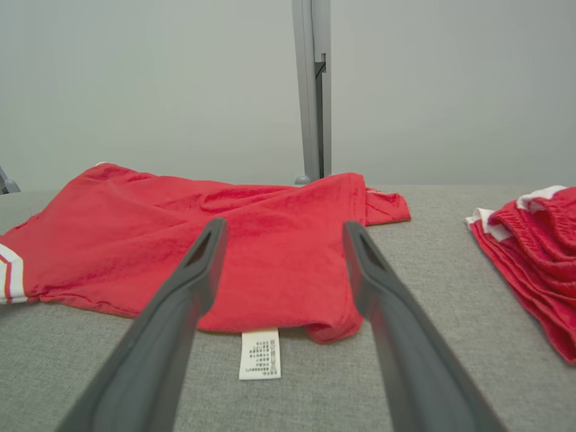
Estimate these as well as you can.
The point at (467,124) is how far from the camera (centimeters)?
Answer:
about 57.0cm
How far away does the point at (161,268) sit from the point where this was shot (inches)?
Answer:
about 9.9in
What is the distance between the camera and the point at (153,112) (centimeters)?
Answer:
about 69.3cm
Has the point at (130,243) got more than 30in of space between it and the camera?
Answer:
no
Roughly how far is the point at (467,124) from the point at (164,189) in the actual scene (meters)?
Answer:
about 0.568m
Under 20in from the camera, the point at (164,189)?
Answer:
yes
